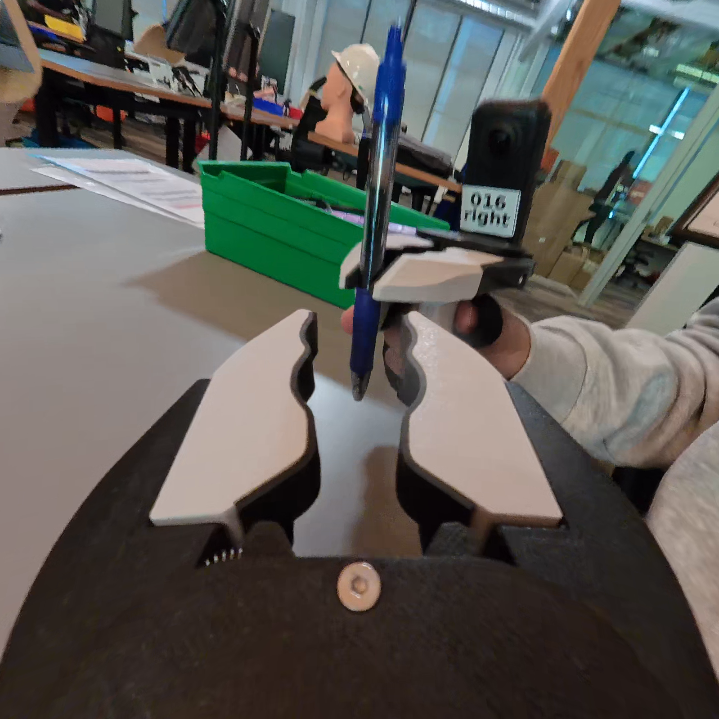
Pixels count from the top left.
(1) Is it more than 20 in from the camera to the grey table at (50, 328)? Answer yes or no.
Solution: no
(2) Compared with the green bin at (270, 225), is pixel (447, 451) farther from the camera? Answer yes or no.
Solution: no
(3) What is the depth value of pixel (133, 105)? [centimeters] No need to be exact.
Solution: 201 cm
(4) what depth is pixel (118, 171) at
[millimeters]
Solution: 616 mm
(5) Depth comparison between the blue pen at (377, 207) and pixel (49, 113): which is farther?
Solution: pixel (49, 113)
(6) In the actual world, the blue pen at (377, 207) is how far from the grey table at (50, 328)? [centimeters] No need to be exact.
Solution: 27 cm
